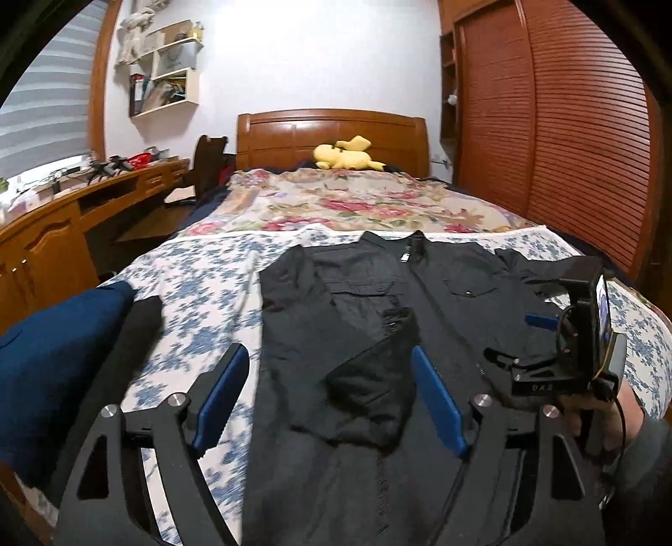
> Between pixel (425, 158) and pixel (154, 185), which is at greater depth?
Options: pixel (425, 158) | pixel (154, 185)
pixel (425, 158)
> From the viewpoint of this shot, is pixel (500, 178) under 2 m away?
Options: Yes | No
Yes
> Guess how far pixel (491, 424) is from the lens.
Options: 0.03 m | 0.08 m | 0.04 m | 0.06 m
0.06 m
